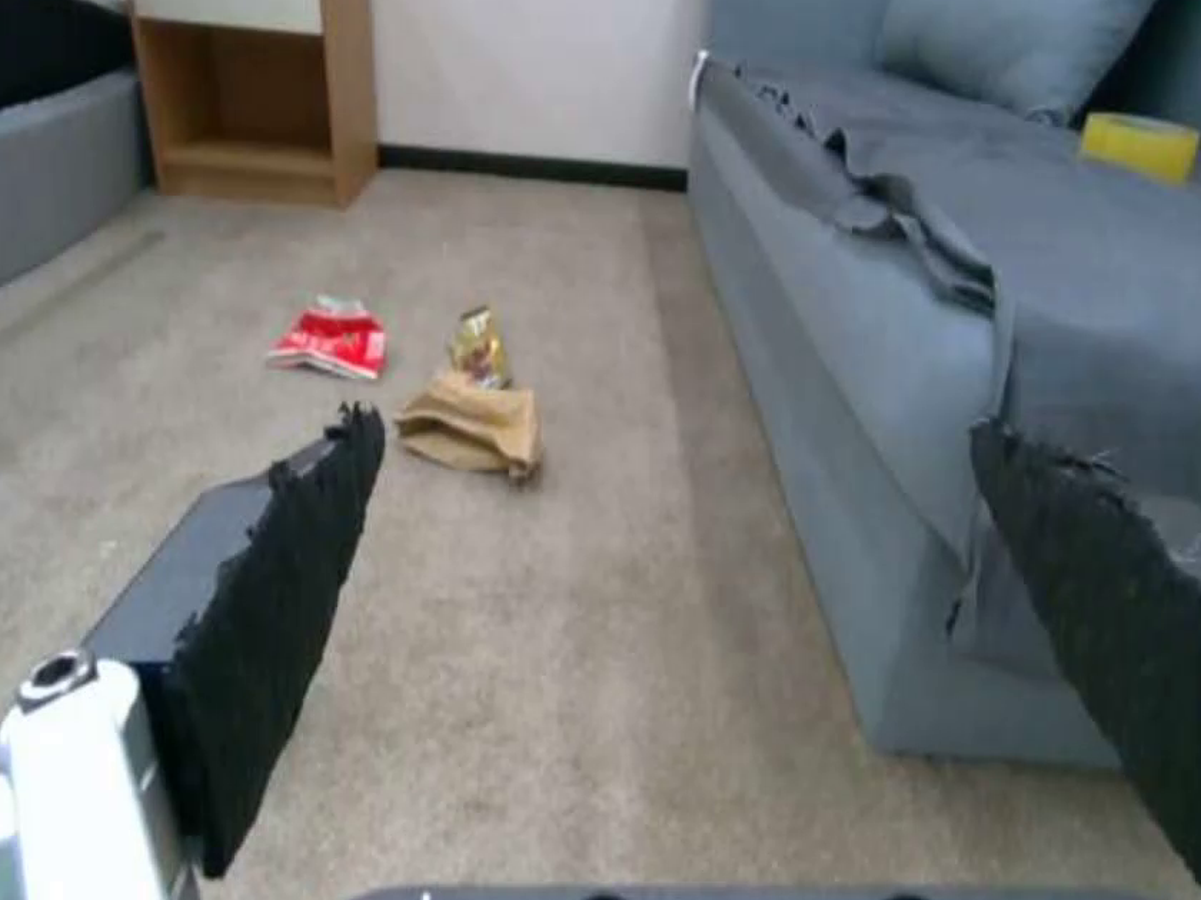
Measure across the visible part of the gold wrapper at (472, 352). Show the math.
True size: about 8.0 cm
Endpoints: (450, 358), (503, 344)
Size in the image = sqrt((503 - 450)^2 + (358 - 344)^2) = 55 px
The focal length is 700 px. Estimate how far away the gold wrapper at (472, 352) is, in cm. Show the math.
Distance from the camera = focal length * true size / size in the image = 700 * 8.0 / 55 = 101.8 cm
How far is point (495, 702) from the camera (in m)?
0.600
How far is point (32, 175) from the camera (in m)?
1.137
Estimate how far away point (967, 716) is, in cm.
57.0
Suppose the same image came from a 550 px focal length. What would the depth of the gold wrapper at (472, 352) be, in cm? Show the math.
Distance from the camera = focal length * true size / size in the image = 550 * 8.0 / 55 = 80.0 cm
